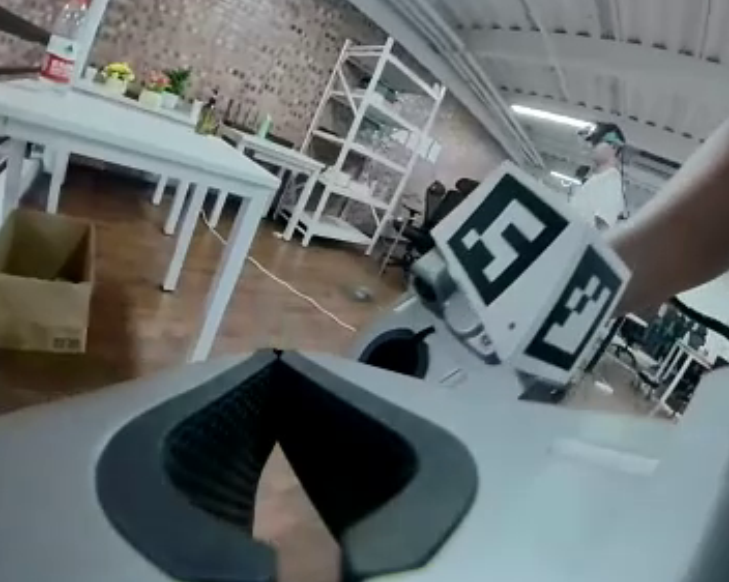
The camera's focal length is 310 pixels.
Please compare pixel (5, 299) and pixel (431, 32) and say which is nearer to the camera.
pixel (5, 299)
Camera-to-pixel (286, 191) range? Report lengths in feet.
8.5
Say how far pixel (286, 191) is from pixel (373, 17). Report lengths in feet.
5.9
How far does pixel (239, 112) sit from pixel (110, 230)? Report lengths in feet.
4.5
